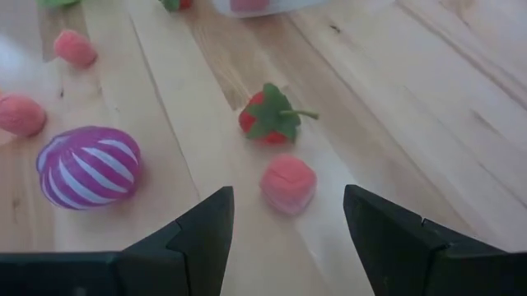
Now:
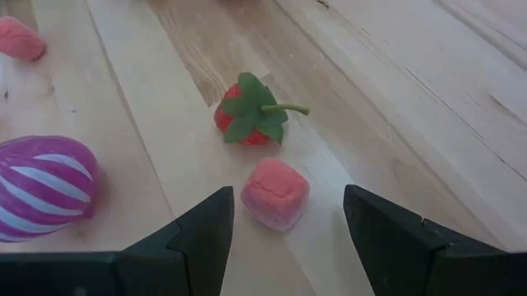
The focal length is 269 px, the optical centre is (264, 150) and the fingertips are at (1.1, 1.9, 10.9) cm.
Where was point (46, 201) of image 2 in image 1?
[105, 177]
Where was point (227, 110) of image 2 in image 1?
[250, 114]
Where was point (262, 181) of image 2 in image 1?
[278, 170]
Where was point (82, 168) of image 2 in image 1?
[131, 153]
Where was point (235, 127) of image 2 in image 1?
[256, 128]
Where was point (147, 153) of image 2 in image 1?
[180, 146]
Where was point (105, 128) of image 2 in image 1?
[145, 124]
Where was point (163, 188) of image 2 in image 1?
[192, 175]
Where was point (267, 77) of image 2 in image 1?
[285, 87]
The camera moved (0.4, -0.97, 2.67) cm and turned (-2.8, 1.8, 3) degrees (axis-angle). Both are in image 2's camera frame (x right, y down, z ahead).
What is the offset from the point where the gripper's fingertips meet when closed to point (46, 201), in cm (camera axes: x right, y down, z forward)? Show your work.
Same point in image 1: (105, 177)
Lens distortion: small
With the camera's turn undone = (105, 177) rotated by (2.8, -1.8, -3) degrees = (95, 173)
Shift in x = 95 - 46 = 49 px
Pixels from centre = 95 - 264 = -169 px
Depth = (focal length * move right - pixels from centre * move ahead) / shift = (269 * 0.4 - (-169) * 2.67) / 49 = (107.6 - (-451.23)) / 49 = 558.83 / 49 = 11.4 cm
Right of the camera ≈ -9.4 cm
Down from the camera ≈ 2.2 cm
Offset = (right, down, depth) - fingertips = (-9.4, 2.2, 11.4) - (1.1, 1.9, 10.9) = (-10.5, 0.3, 0.5) cm
Is that point where the fingertips would close? no
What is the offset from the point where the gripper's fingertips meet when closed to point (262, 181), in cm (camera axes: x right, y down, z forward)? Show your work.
Same point in image 1: (278, 170)
Lens distortion: small
With the camera's turn undone = (278, 170) rotated by (2.8, -1.8, -3) degrees = (270, 156)
Shift in y = 156 - 181 = -25 px
Pixels from centre = 156 - 150 = 6 px
Depth = (focal length * move down - pixels from centre * move ahead) / shift = (269 * (-0.97) - 6 * 2.67) / (-25) = (-260.93 - 16.02) / (-25) = -276.95 / (-25) = 11.1 cm
Right of the camera = (x - centre x) * depth / focal length = (262 - 264) * 11.1 / 269 = -0.1 cm
Down from the camera = (y - centre y) * depth / focal length = (181 - 150) * 11.1 / 269 = 1.3 cm
Offset = (right, down, depth) - fingertips = (-0.1, 1.3, 11.1) - (1.1, 1.9, 10.9) = (-1.2, -0.6, 0.2) cm
Is that point where the fingertips would close? yes
